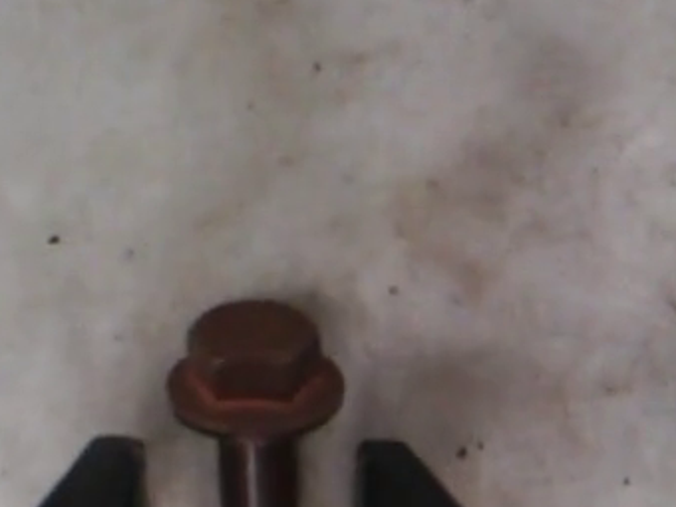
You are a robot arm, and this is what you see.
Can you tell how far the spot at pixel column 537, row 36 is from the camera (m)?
0.119
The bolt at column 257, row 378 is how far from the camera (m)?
0.114
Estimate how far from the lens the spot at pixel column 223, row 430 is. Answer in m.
0.114
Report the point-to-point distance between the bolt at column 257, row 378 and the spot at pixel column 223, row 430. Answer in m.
0.007
